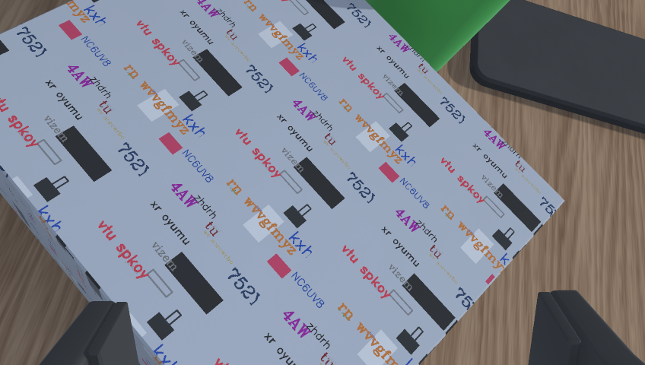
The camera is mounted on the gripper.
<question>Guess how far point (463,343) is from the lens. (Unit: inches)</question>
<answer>11.4 in</answer>
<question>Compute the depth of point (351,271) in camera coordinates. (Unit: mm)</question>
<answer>198 mm</answer>
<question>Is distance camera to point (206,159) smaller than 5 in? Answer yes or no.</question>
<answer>No</answer>
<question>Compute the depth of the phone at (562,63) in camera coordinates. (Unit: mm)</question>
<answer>375 mm</answer>
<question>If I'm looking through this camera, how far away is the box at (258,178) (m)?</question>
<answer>0.203 m</answer>
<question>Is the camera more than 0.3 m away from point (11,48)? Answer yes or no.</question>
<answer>No</answer>
